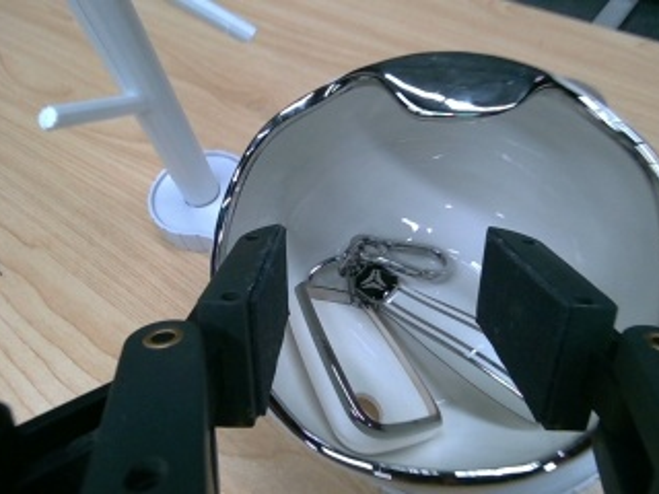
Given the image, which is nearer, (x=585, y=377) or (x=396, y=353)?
(x=585, y=377)

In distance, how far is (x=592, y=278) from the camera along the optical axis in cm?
14.3

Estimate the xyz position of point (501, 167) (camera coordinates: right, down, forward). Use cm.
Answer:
(6.2, -2.9, 16.0)

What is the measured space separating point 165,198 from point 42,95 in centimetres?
16.6

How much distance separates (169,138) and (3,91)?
0.22m

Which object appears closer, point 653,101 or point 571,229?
point 571,229

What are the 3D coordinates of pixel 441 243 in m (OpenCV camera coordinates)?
(0.047, -0.001, 0.186)

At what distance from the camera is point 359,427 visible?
5.38 inches

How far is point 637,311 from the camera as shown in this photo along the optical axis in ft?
0.39

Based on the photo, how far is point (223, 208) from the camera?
0.14 m

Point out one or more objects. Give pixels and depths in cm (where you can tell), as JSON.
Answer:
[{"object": "chrome-rimmed white bowl", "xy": [635, 167], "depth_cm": 11.8}, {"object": "keyring", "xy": [375, 278]}]

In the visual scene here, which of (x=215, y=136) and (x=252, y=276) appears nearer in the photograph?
(x=252, y=276)

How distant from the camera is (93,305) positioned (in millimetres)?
233

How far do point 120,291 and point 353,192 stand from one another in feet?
0.45

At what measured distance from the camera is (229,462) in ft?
0.61

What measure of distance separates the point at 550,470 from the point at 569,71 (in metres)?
0.26

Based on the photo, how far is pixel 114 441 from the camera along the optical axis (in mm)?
52

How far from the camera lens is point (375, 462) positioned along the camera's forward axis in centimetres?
11.6
